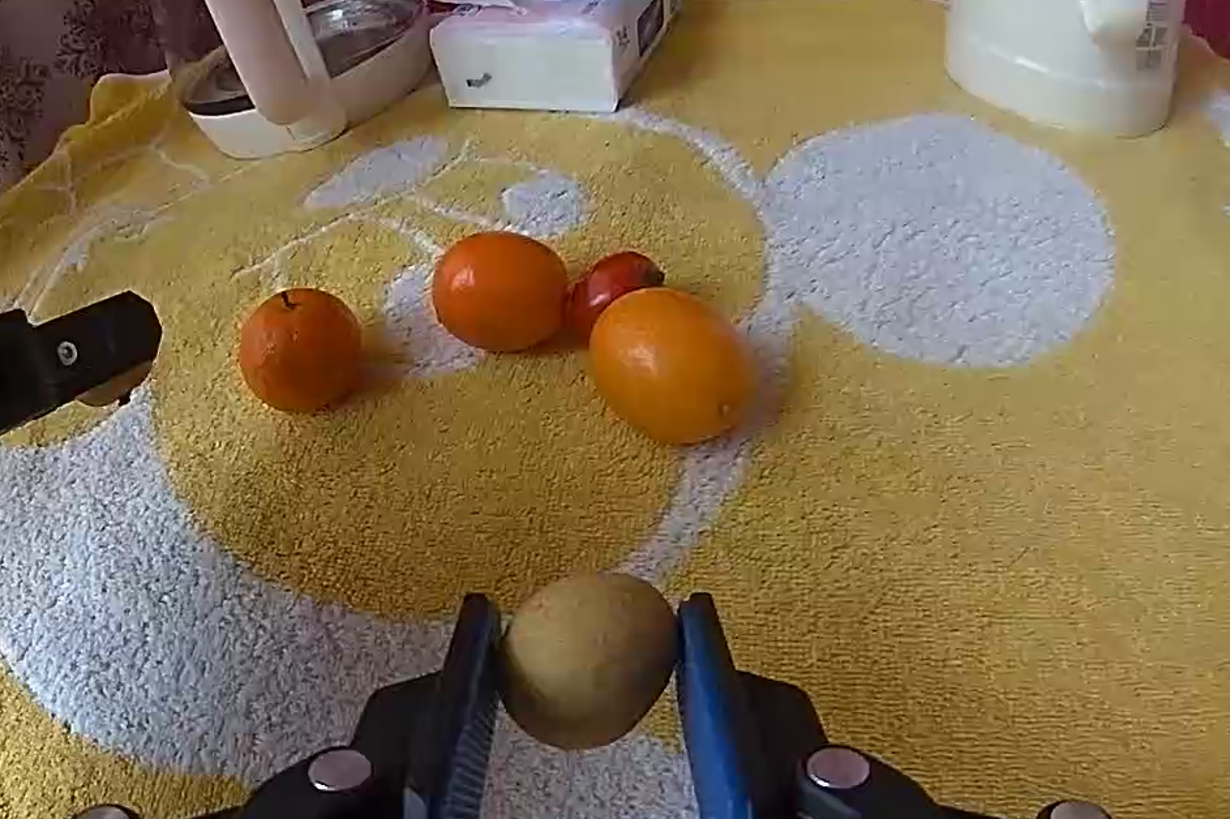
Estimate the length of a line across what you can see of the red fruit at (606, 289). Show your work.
Real span ≈ 3.0 cm
Edge pixels: (566, 320), (649, 259)
Apparent span = √((649 - 566)² + (320 - 259)²) = 103 px
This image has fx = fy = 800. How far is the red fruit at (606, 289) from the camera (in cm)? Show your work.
Depth = focal length · real span / apparent span = 800 · 3.0 / 103 = 23.3 cm
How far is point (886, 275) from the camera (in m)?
0.244
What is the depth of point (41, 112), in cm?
65.0
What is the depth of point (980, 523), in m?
0.180
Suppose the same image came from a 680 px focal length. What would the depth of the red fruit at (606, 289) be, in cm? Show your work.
Depth = focal length · real span / apparent span = 680 · 3.0 / 103 = 19.8 cm
